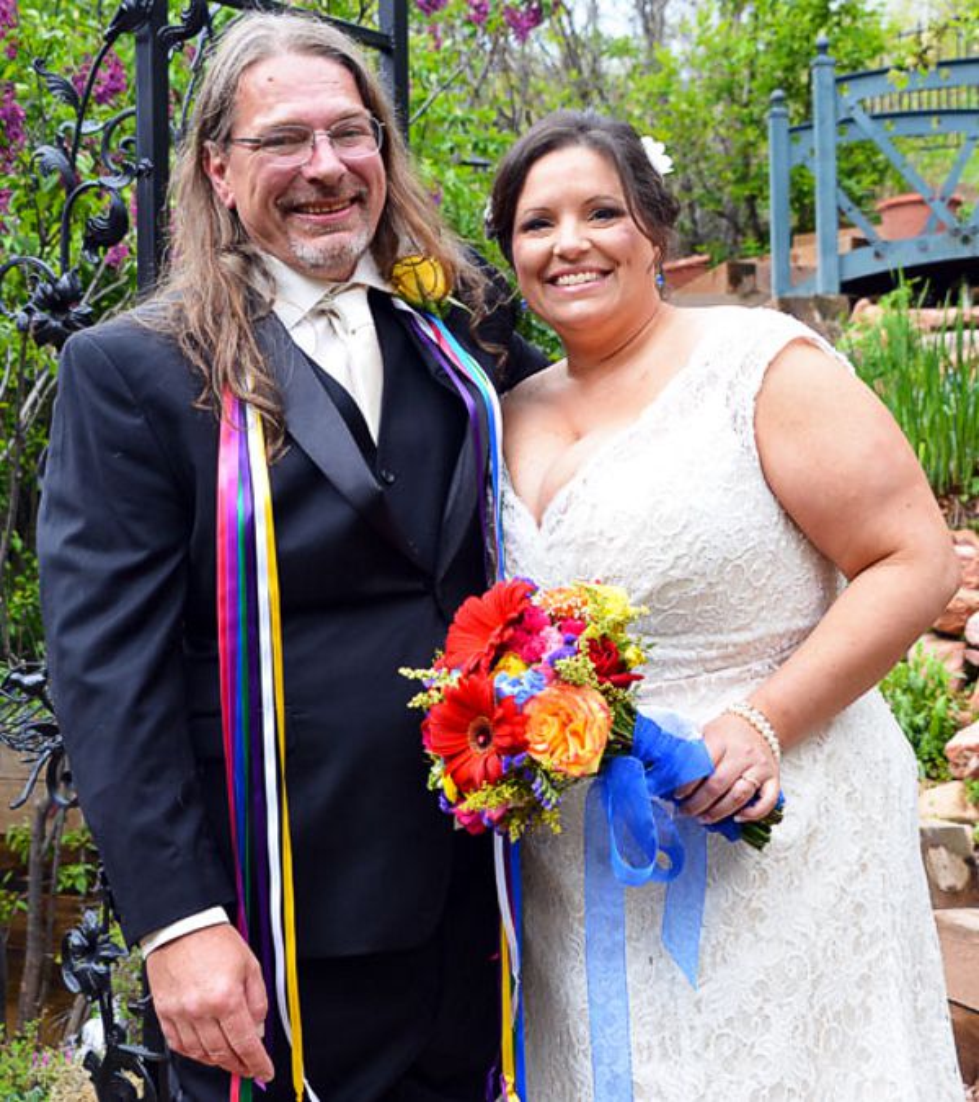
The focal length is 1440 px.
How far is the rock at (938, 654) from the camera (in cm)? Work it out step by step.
Opposite edges: (907, 654), (965, 678)
True size ≈ 22.7 cm
Apparent size = √((965 − 907)² + (678 − 654)²) = 63 px
Distance = focal length × true size / apparent size = 1440 × 22.7 / 63 = 518.9 cm
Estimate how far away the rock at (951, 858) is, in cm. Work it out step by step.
Opposite edges: (942, 822), (954, 895)
True size ≈ 22.2 cm
Apparent size = √((954 − 942)² + (895 − 822)²) = 74 px
Distance = focal length × true size / apparent size = 1440 × 22.2 / 74 = 432.0 cm
